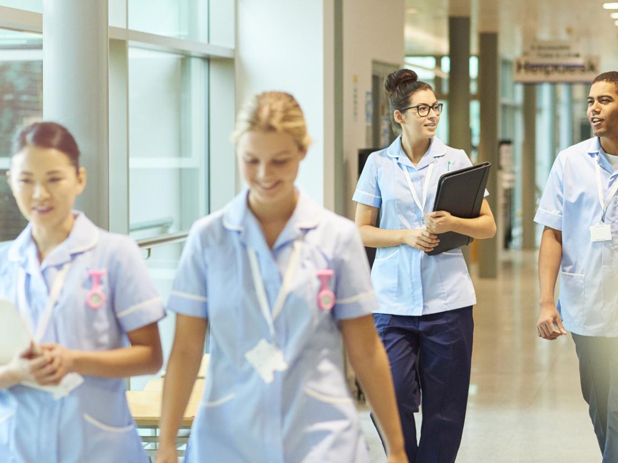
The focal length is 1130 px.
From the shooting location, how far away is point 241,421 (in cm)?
231

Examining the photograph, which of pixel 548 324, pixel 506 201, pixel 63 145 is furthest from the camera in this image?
pixel 506 201

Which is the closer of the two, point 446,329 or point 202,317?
point 202,317

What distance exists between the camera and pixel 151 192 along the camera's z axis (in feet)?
22.0

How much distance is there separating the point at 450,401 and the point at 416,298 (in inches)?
17.4

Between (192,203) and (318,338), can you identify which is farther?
(192,203)

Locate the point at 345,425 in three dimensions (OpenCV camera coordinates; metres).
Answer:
(0.08, 0.40, 2.35)

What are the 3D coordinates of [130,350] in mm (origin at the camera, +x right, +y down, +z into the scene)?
(-366, 245, 2322)

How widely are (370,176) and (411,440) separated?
1.05m

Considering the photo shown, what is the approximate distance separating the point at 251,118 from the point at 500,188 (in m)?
13.6

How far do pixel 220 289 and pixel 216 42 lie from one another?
516cm

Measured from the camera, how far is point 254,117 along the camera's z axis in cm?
230

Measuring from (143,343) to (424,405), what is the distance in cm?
231

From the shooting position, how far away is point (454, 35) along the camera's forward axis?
13.1m

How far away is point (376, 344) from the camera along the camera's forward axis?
2.44m

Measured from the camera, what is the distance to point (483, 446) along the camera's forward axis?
19.7 feet

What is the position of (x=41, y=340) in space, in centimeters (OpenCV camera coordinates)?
(-54, 22, 229)

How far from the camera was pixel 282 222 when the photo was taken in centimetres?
240

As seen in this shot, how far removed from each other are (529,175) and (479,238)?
14432 mm

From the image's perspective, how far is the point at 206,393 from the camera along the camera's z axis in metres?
2.36

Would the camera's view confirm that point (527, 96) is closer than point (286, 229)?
No

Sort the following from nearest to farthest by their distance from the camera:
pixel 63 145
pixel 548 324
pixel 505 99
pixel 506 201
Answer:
pixel 63 145 < pixel 548 324 < pixel 506 201 < pixel 505 99

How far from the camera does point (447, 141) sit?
1506 centimetres
